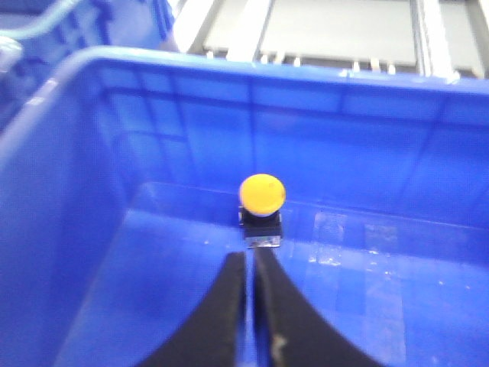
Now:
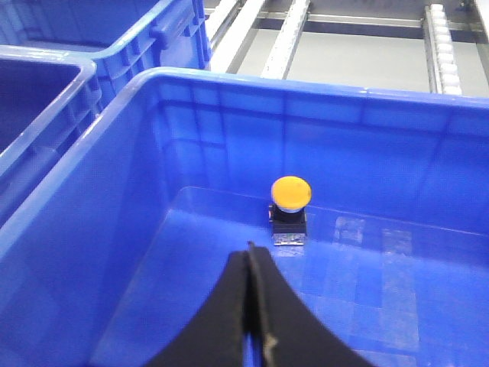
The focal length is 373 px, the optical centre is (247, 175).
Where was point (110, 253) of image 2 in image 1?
[52, 274]
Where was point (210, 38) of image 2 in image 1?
[172, 3]
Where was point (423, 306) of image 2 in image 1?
[410, 312]
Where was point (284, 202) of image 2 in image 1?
[255, 206]
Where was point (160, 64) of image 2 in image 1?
[107, 38]
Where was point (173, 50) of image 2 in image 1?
[125, 19]
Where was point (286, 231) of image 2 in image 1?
[259, 234]
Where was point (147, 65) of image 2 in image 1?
[91, 41]
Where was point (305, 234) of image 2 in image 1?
[280, 236]
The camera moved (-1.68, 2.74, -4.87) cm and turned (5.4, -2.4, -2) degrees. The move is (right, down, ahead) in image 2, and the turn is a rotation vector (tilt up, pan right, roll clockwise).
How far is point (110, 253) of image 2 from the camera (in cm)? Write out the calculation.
Same point in image 1: (52, 274)
Lens distortion: small
With the camera's turn undone = (52, 274) rotated by (-5.4, 2.4, 2) degrees = (62, 303)
Parallax in y = 303 - 253 = 50 px
Pixels from centre = 303 - 175 = 128 px
Depth = (focal length * move down - pixels from centre * move ahead) / parallax = (373 * 2.74 - 128 * (-4.87)) / 50 = (1022.02 - (-623.36)) / 50 = 1645.38 / 50 = 32.9 cm
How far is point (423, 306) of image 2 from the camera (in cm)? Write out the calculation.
Same point in image 1: (410, 312)
Lens distortion: small
With the camera's turn undone = (410, 312) rotated by (-5.4, 2.4, 2) degrees = (430, 363)
Parallax in y = 363 - 306 = 57 px
Pixels from centre = 363 - 175 = 188 px
Depth = (focal length * move down - pixels from centre * move ahead) / parallax = (373 * 2.74 - 188 * (-4.87)) / 57 = (1022.02 - (-915.56)) / 57 = 1937.58 / 57 = 34.0 cm
